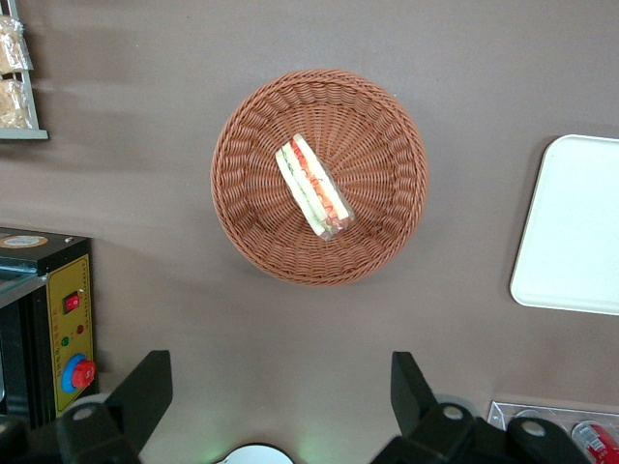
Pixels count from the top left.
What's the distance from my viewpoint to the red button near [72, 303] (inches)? 22.2
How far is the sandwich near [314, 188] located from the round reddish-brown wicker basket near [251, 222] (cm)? 13.9
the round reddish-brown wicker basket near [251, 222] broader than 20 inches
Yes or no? no
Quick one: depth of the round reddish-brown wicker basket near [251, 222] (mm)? 563
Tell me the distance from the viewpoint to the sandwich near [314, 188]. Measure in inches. 18.4
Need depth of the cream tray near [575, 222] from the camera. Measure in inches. 22.2
